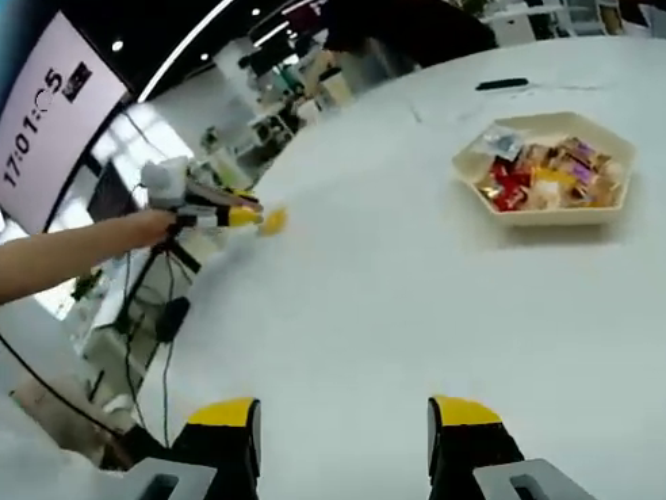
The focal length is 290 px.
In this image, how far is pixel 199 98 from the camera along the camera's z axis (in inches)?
171.80

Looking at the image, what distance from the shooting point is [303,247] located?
0.40 metres

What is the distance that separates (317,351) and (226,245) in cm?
41.0

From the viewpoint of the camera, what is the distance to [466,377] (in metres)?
0.17

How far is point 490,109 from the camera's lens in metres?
0.40

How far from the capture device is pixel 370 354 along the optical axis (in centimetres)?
22.2

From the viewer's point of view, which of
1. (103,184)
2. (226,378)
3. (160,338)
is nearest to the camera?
(226,378)

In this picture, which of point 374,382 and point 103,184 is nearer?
point 374,382

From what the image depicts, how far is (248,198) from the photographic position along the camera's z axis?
475mm

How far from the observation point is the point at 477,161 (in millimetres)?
294

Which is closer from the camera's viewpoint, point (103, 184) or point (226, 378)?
point (226, 378)

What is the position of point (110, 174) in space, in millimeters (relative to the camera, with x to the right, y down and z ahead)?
(-549, -195, 531)

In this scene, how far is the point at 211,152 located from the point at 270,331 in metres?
3.90

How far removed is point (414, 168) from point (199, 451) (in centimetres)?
40.3

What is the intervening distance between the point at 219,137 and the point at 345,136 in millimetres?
3506

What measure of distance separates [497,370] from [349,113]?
2.816 feet

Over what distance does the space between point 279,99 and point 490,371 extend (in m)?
4.09

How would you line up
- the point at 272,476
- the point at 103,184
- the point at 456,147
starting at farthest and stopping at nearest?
1. the point at 103,184
2. the point at 456,147
3. the point at 272,476

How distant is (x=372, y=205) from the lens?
37.8 centimetres

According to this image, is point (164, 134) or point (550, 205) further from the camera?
point (164, 134)

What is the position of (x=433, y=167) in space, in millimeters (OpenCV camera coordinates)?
(137, -115, 364)

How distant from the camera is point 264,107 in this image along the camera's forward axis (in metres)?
3.69

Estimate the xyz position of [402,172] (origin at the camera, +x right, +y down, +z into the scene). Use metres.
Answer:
(0.100, -0.113, 0.397)
